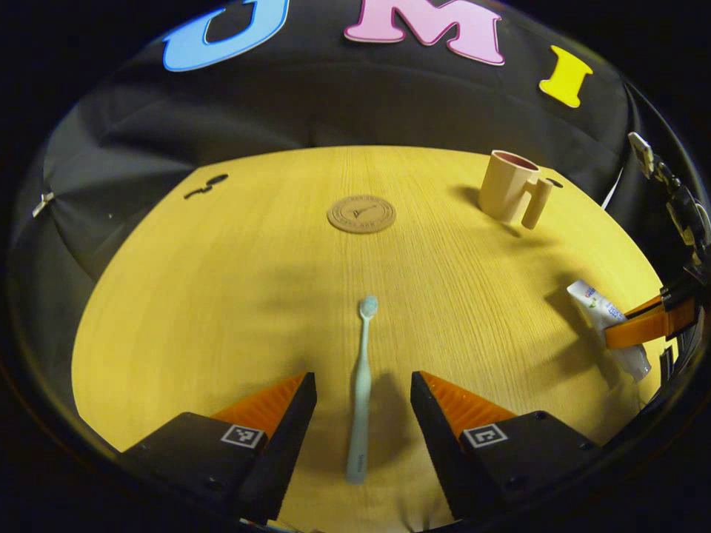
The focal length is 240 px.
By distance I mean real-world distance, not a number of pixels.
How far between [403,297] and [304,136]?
1.641 ft

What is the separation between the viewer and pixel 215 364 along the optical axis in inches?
6.16

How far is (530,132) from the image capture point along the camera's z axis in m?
0.411

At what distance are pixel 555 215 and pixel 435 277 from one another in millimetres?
354

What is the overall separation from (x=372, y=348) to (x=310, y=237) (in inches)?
6.43

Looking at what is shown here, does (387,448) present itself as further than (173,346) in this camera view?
No

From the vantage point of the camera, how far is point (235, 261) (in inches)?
9.64

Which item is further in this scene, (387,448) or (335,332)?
(335,332)

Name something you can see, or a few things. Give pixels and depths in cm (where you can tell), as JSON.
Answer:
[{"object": "wooden table", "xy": [201, 310], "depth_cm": 19.5}, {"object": "cup", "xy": [512, 198], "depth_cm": 26.4}, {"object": "toothbrush", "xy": [360, 386], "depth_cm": 14.8}, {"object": "round coaster", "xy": [362, 213], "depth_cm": 30.8}, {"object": "toothpaste", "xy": [592, 299]}]

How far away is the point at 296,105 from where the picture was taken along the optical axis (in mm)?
396

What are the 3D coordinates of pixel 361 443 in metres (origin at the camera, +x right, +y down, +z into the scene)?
(0.002, 0.132, 0.114)

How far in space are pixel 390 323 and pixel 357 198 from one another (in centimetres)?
22.4

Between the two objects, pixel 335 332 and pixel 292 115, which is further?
pixel 292 115

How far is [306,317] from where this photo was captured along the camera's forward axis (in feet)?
0.638

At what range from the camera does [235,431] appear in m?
0.061

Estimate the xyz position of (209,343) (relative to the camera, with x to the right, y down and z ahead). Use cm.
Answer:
(-12.9, 7.6, 17.0)

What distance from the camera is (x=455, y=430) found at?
0.225 feet

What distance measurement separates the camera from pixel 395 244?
0.264 m
